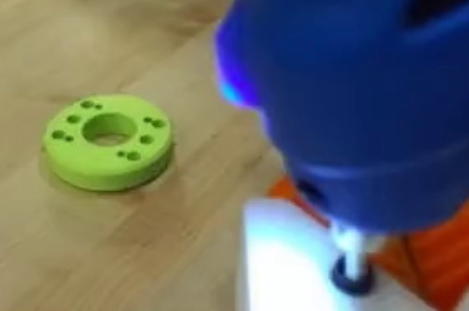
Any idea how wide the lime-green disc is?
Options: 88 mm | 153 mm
88 mm
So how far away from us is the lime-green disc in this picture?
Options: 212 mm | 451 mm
451 mm
